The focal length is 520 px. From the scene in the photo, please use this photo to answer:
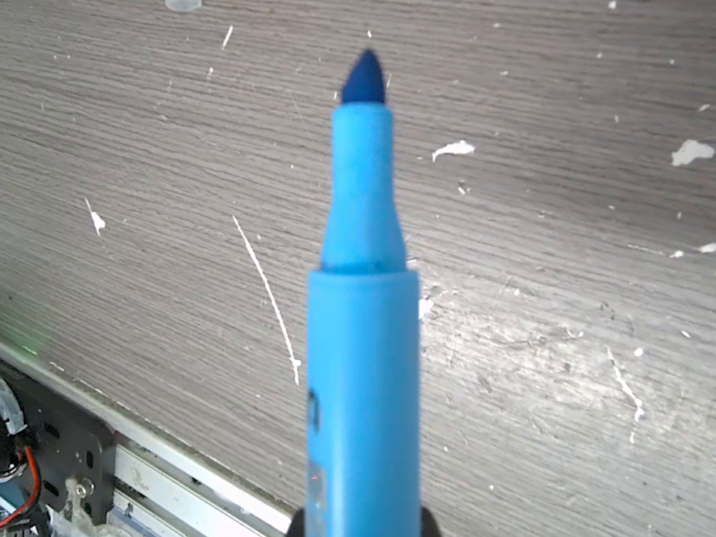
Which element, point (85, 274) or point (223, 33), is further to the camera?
point (85, 274)

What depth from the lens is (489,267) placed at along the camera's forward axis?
0.194 meters

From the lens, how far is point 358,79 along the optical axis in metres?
0.068

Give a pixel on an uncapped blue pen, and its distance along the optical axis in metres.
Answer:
(364, 330), 0.063 metres

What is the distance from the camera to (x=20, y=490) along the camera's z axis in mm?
354

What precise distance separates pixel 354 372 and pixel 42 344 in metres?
0.352

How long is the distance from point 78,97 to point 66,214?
0.215 feet

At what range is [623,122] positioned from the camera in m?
0.162

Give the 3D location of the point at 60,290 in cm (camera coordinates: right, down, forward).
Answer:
(-18.4, 1.2, 32.6)

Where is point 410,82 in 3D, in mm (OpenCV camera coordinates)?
(20, -66, 193)

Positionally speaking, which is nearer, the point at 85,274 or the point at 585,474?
the point at 585,474

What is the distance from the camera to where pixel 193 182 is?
256 millimetres

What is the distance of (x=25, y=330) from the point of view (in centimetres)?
35.4

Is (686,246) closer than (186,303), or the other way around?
(686,246)

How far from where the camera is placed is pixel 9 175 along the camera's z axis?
1.072ft

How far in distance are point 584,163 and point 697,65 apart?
1.60 inches

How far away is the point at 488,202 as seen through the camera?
188 mm
